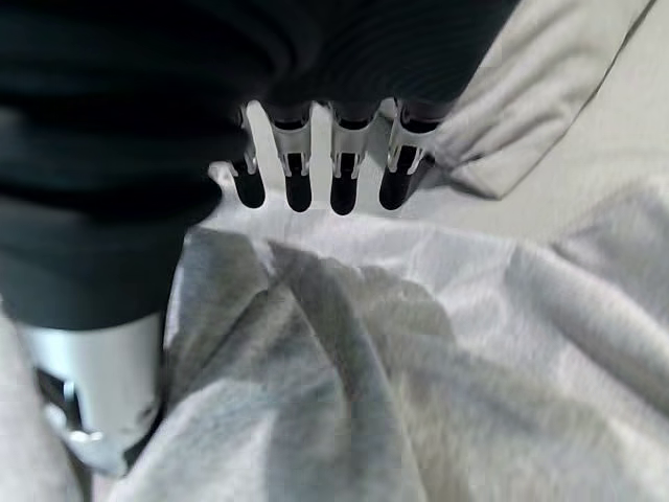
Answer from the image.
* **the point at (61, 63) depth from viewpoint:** 3.9 centimetres
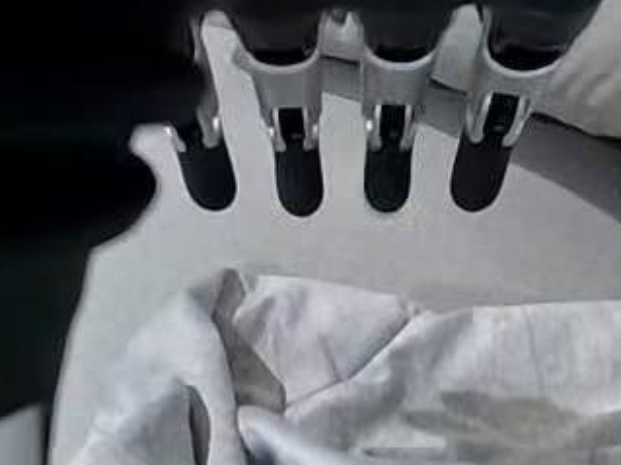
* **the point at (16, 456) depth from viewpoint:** 6.4 centimetres
